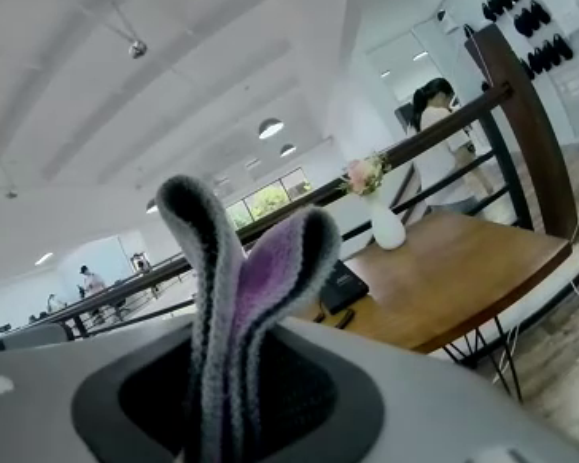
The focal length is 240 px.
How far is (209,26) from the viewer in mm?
2819

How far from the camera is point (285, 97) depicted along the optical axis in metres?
5.818

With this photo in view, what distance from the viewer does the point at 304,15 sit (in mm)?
2493

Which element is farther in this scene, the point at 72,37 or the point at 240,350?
the point at 72,37

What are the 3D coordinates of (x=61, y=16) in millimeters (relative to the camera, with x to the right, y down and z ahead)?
(-2433, -2387, 1257)

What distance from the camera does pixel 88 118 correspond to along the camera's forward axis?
3.052 metres

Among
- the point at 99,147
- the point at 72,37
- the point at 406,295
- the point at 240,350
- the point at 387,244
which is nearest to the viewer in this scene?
the point at 240,350

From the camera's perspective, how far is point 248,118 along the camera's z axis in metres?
5.878

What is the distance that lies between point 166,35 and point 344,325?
4.127 m

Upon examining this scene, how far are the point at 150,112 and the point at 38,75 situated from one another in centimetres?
229.6

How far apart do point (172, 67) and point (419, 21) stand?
14.321ft

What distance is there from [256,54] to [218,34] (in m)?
1.082

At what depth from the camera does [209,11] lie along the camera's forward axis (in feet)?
8.426

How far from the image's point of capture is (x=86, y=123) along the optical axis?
3.121m

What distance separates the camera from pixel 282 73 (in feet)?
15.892

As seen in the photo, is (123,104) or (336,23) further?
(123,104)

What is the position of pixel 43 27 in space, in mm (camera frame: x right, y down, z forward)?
(-2664, -2279, 1212)
